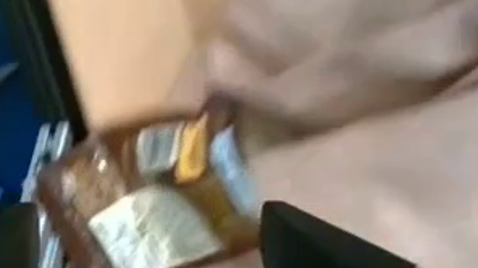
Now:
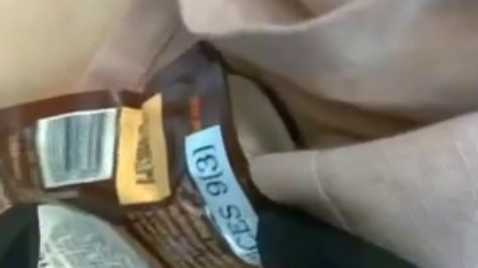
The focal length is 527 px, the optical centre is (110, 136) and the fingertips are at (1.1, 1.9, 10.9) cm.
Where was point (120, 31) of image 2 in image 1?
[188, 75]
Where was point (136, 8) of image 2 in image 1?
[197, 61]
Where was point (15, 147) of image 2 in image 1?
[125, 149]
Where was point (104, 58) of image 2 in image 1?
[176, 94]
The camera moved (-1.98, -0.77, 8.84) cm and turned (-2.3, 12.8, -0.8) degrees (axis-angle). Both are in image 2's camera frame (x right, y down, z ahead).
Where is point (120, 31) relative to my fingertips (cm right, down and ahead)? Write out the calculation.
Same point in image 1: (188, 75)
Lens distortion: small
With the camera's turn undone = (188, 75) rotated by (2.3, -12.8, 0.8) degrees = (71, 54)
Shift in x = 71 - 120 = -49 px
Pixels from centre = 71 - 110 = -39 px
Depth = (focal length * move right - pixels from centre * move ahead) / shift = (527 * (-1.98) - (-39) * 8.84) / (-49) = (-1043.46 - (-344.76)) / (-49) = -698.7 / (-49) = 14.3 cm
Right of the camera = (x - centre x) * depth / focal length = (120 - 110) * 14.3 / 527 = 0.3 cm
Down from the camera = (y - centre y) * depth / focal length = (31 - 136) * 14.3 / 527 = -2.8 cm
Offset = (right, down, depth) - fingertips = (0.3, -2.8, 14.3) - (1.1, 1.9, 10.9) = (-0.8, -4.7, 3.4) cm
Would the fingertips close on that exact spot? no
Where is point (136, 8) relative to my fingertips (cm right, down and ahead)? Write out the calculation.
Same point in image 1: (197, 61)
Lens distortion: small
With the camera's turn undone = (197, 61) rotated by (2.3, -12.8, 0.8) degrees = (80, 41)
Shift in x = 80 - 136 = -56 px
Pixels from centre = 80 - 110 = -30 px
Depth = (focal length * move right - pixels from centre * move ahead) / shift = (527 * (-1.98) - (-30) * 8.84) / (-56) = (-1043.46 - (-265.2)) / (-56) = -778.26 / (-56) = 13.9 cm
Right of the camera = (x - centre x) * depth / focal length = (136 - 110) * 13.9 / 527 = 0.7 cm
Down from the camera = (y - centre y) * depth / focal length = (8 - 136) * 13.9 / 527 = -3.4 cm
Offset = (right, down, depth) - fingertips = (0.7, -3.4, 13.9) - (1.1, 1.9, 10.9) = (-0.4, -5.3, 3.0) cm
Would the fingertips close on that exact spot? no
